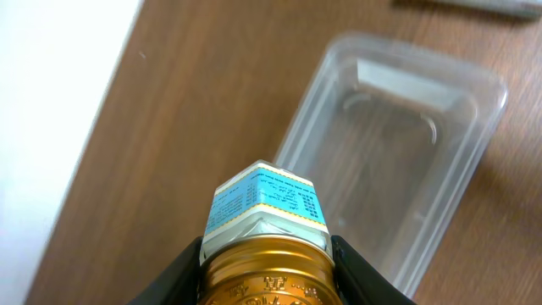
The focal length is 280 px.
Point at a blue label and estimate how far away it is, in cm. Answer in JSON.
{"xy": [266, 187], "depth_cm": 9.2}
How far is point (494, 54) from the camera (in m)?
0.275
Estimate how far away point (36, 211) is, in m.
0.443
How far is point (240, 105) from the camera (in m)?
0.370
